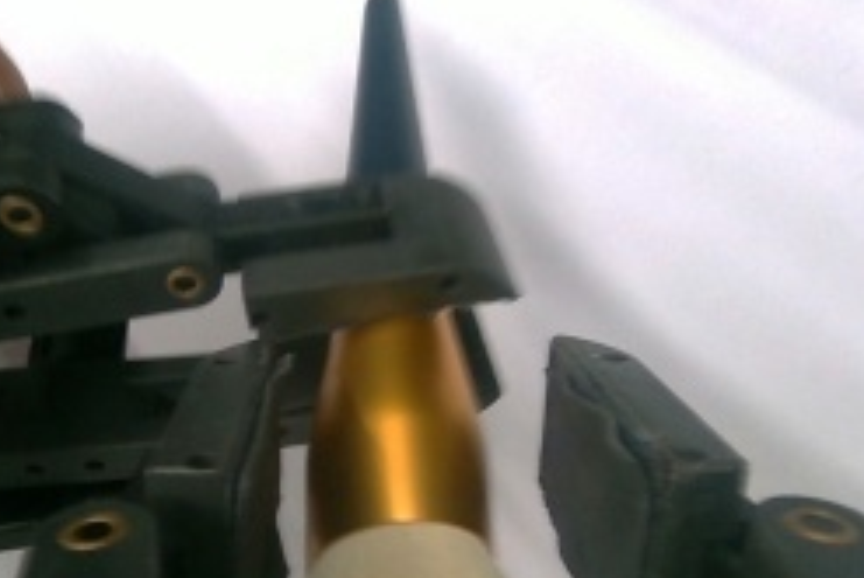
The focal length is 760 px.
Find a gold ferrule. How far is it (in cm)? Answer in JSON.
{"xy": [393, 446], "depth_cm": 8.6}
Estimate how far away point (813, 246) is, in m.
0.16
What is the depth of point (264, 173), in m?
0.22
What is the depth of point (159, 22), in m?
0.26
